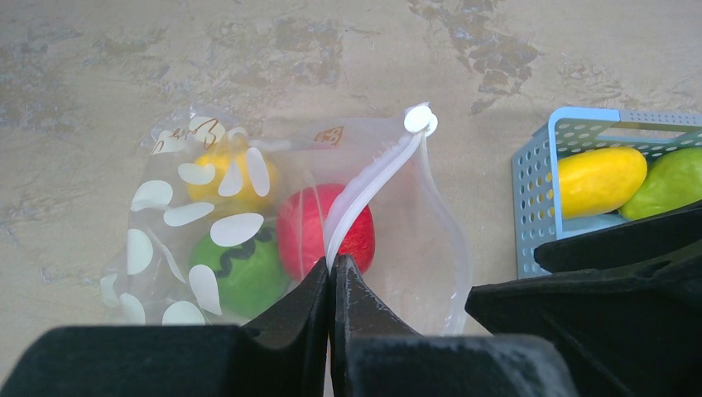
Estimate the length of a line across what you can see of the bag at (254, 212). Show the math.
True size ≈ 27.6 cm
Endpoints: (130, 208), (453, 219)
Size in the image = √((453 - 130)² + (219 - 208)²) = 323 px
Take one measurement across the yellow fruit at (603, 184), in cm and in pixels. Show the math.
True size ≈ 5.9 cm
Endpoints: (599, 149), (607, 212)
Size in the image = √((607 - 599)² + (212 - 149)²) = 64 px
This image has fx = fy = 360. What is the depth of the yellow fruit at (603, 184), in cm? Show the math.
Distance = focal length × true size / size in the image = 360 × 5.9 / 64 = 33.2 cm
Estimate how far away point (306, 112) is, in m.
0.369
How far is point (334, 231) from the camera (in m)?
0.136
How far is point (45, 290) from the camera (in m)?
0.314
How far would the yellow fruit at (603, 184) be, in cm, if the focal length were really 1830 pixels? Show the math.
Distance = focal length × true size / size in the image = 1830 × 5.9 / 64 = 168.7 cm
